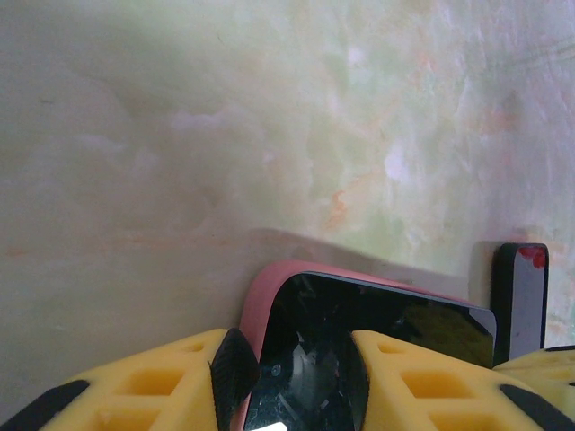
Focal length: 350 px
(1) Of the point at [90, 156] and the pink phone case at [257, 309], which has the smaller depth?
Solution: point at [90, 156]
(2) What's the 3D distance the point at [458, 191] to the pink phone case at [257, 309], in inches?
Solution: 5.6
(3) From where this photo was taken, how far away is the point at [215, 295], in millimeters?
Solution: 95
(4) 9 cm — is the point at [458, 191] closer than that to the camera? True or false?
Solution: False.
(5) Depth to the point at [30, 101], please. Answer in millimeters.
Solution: 68
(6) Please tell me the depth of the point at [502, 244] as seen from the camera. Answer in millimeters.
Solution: 232
